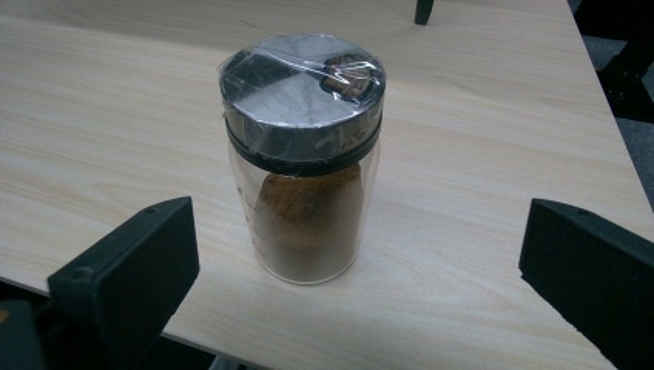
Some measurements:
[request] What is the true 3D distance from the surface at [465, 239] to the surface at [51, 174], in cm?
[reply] 22.4 cm
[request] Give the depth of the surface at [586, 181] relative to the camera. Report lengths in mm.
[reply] 190 mm
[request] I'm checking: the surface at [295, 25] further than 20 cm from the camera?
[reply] Yes
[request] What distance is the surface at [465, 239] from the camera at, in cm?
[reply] 16.3 cm
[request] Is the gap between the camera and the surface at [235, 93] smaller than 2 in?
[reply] No
